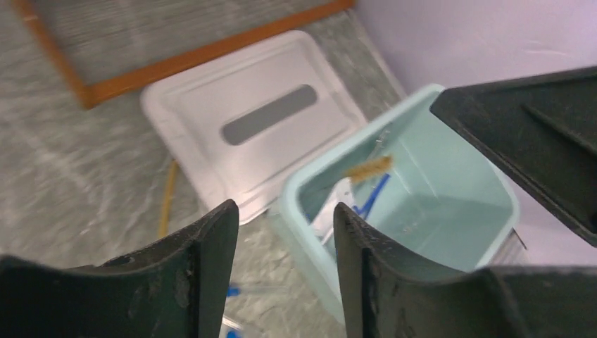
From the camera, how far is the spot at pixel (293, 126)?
442 millimetres

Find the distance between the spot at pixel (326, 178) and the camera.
436 millimetres

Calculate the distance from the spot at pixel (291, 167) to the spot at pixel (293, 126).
63 millimetres

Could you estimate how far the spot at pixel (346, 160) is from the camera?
436 millimetres

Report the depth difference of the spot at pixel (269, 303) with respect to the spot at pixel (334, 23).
-168 millimetres

